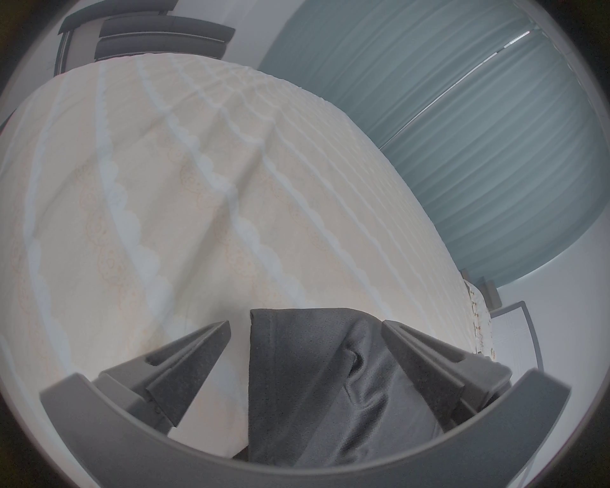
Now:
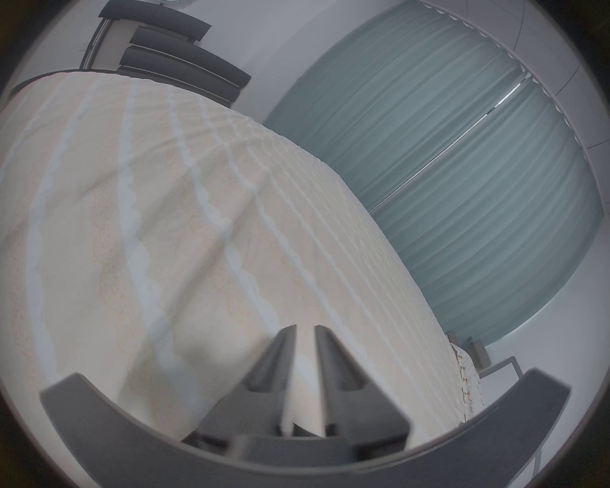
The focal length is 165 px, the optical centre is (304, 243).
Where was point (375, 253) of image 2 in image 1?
[384, 181]
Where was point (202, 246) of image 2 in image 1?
[246, 155]
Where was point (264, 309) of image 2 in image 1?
[296, 196]
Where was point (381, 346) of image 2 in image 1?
[391, 247]
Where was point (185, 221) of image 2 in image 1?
[230, 141]
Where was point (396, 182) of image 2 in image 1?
[405, 117]
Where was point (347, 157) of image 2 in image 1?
[351, 94]
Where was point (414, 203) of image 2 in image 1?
[425, 139]
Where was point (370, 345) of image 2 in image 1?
[381, 243]
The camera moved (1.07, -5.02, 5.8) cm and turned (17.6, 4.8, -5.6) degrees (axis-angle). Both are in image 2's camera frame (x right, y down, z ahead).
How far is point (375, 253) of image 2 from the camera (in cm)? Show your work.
Match in image 1: (384, 181)
Lens distortion: too large to triangulate
Estimated depth ≈ 50.1 cm
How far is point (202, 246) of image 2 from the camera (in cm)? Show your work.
Match in image 1: (246, 155)
Lens distortion: too large to triangulate
Estimated depth ≈ 11.6 cm
